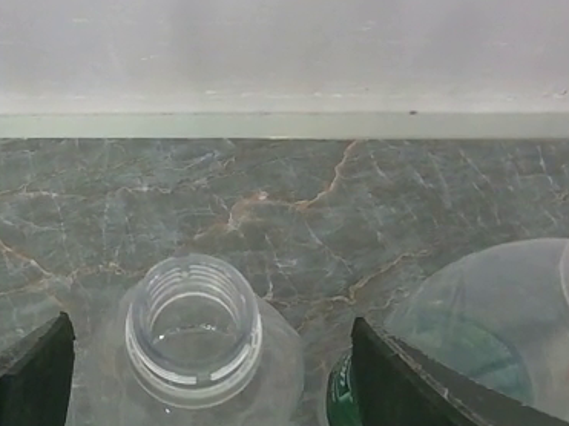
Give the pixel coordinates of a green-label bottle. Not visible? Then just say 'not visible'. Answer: (531, 342)
